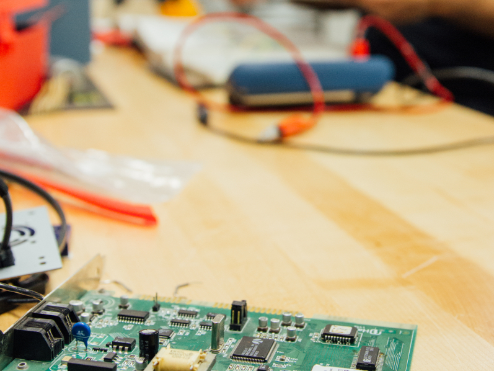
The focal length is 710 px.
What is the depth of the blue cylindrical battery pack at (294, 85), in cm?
99.3
